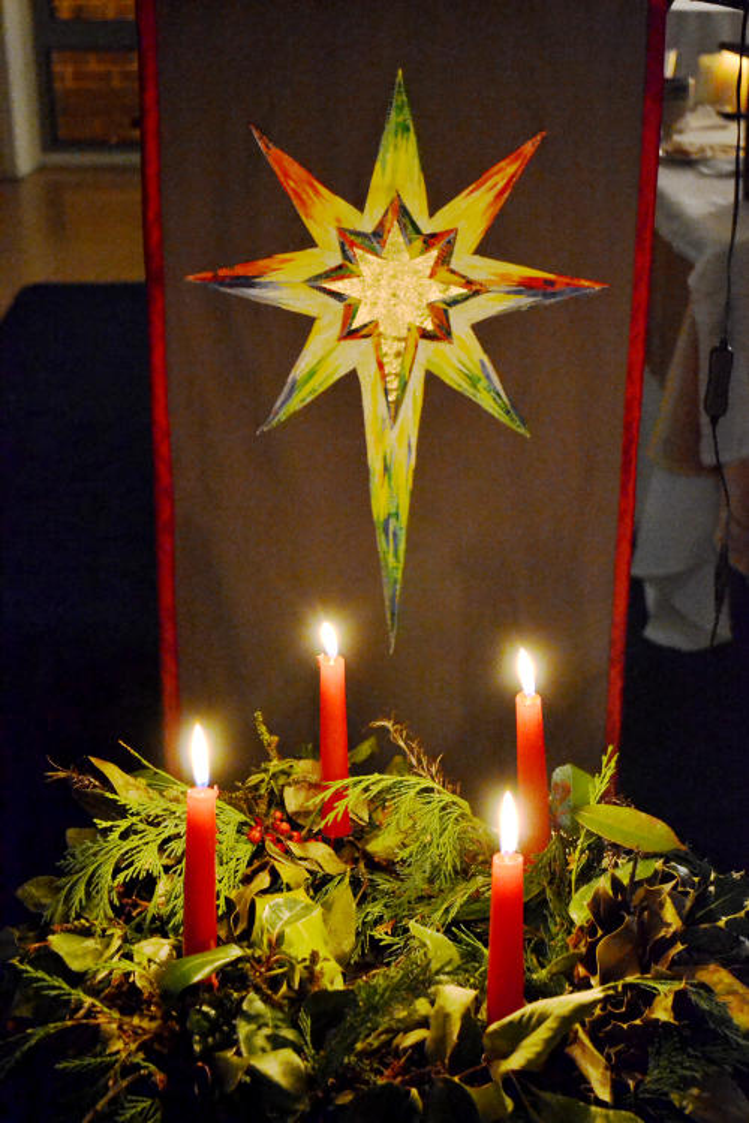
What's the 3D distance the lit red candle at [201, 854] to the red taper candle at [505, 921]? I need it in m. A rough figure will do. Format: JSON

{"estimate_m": 0.2}

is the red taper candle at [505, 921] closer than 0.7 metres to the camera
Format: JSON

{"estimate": false}

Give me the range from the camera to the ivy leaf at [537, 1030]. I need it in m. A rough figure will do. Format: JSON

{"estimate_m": 1.3}

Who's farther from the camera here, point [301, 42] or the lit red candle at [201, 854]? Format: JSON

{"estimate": "point [301, 42]"}

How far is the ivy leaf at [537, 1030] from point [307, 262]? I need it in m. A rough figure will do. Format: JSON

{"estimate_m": 0.7}

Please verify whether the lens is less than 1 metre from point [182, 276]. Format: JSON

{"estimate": false}

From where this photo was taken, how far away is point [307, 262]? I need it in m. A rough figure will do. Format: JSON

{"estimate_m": 1.7}

